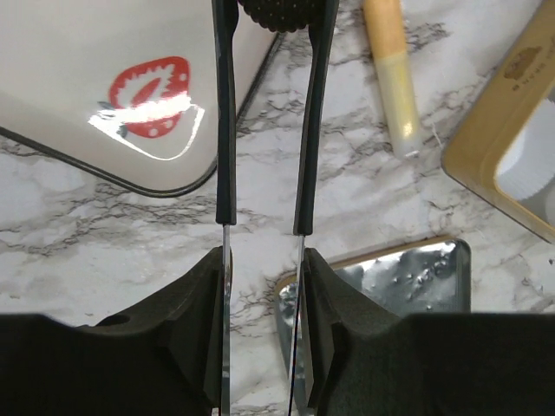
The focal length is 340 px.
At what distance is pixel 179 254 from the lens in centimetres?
27.1

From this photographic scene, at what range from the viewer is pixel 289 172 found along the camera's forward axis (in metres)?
0.265

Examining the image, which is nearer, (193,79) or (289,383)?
(193,79)

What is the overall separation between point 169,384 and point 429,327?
0.180 feet

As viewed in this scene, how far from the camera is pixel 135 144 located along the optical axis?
0.768ft

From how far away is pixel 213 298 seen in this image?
0.358 feet

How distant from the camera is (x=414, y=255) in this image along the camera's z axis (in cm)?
31.0

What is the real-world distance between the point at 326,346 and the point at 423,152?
0.811 ft

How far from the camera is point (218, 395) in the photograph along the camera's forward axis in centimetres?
11.8

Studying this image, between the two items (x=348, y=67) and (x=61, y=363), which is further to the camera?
(x=348, y=67)

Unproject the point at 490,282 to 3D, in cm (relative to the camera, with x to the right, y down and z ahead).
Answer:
(21.2, 7.1, 34.0)

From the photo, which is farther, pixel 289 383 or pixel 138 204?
pixel 289 383

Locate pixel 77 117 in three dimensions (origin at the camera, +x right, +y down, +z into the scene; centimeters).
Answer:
(-13.4, -6.3, 22.2)

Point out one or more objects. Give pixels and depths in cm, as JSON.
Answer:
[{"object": "black cookie", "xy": [286, 13], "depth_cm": 12.6}]

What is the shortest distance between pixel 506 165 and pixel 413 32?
0.141 m

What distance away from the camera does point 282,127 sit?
253 millimetres

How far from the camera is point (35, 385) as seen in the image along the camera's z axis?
3.5cm

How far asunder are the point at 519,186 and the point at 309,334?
0.863 feet
